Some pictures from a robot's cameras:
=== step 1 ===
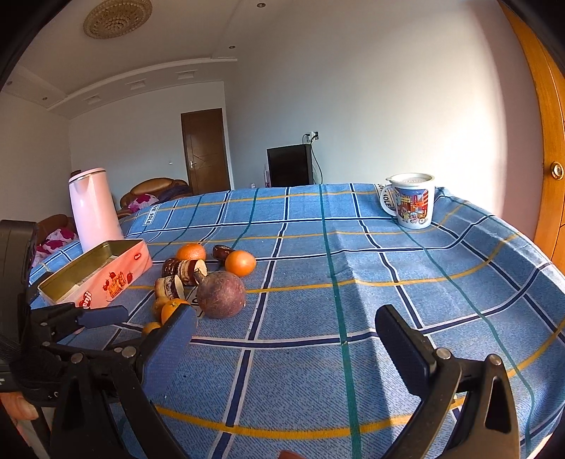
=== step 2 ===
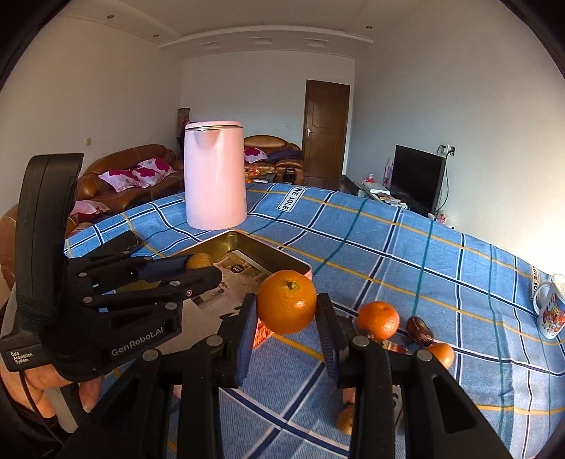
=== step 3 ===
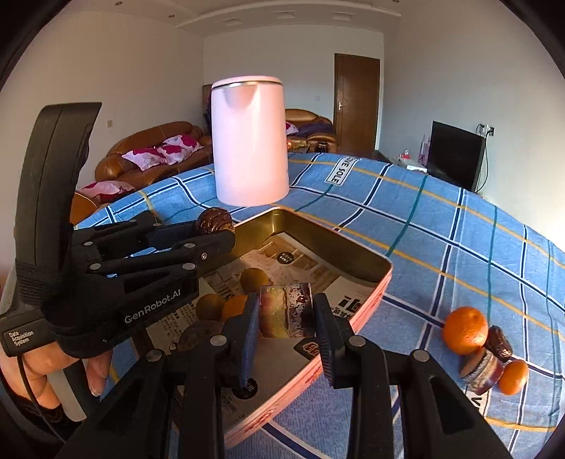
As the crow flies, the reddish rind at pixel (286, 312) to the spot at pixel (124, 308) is 0.077 meters.
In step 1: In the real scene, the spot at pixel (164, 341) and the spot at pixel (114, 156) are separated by 4.651 meters, point to point.
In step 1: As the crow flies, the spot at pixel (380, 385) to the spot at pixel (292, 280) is 0.159 meters.
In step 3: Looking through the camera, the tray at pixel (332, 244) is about 0.215 meters away.
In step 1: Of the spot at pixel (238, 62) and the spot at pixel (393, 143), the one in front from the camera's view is the spot at pixel (393, 143).
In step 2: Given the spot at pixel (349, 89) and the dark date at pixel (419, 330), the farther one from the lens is the spot at pixel (349, 89).
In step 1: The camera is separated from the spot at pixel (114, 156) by 2.960 meters.
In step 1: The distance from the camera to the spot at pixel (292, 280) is 0.254 meters.
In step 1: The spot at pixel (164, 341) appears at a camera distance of 0.073 meters.
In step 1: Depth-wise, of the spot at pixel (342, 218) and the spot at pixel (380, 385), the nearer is the spot at pixel (380, 385).
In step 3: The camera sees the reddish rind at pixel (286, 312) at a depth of 0.108 meters.
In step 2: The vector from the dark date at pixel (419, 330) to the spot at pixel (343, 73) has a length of 4.706 meters.
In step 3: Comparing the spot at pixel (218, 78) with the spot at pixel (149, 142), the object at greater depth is the spot at pixel (218, 78).
